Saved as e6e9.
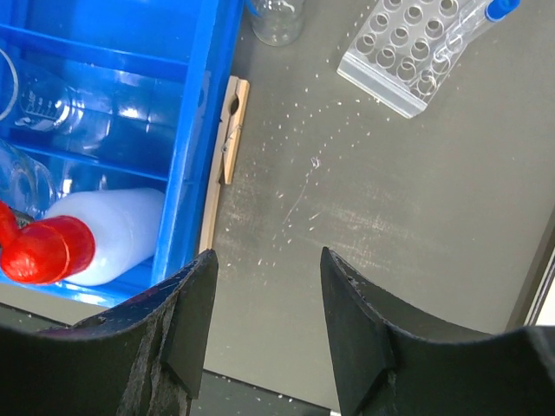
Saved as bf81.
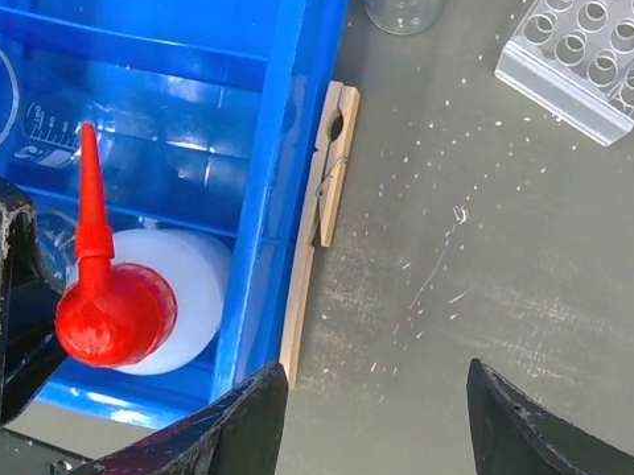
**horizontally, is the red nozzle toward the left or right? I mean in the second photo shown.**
Left

